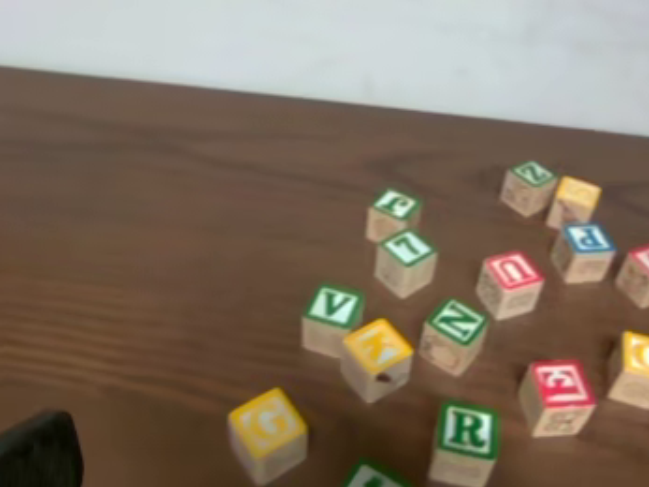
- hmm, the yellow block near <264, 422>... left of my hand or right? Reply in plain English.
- The yellow block near <264, 422> is positioned to the gripper's left.
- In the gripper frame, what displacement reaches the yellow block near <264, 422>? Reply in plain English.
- Using the gripper's own axes, the move from the fingertips to the yellow block near <264, 422> is 5.1 centimeters to the left, 15.0 centimeters down and 16.1 centimeters forward.
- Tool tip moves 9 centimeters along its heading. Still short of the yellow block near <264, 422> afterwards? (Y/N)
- Y
